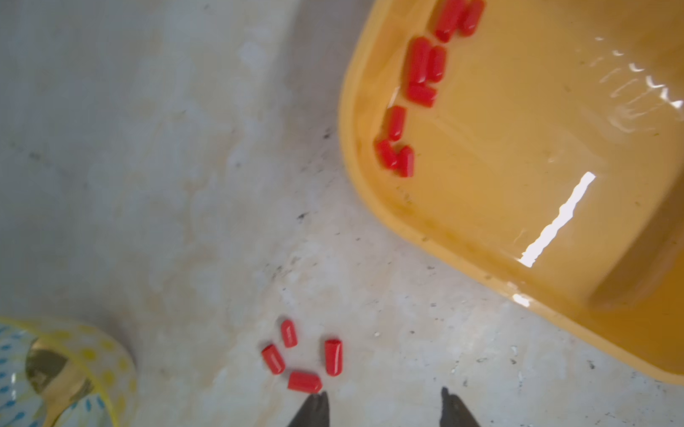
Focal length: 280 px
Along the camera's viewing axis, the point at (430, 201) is 7.1 in out.
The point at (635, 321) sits 6.6 in from the camera.
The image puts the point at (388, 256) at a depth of 7.4 in.
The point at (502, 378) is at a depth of 7.5 in.
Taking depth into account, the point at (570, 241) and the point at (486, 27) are 5.5 in apart.
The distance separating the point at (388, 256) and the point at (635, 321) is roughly 6.9 in.
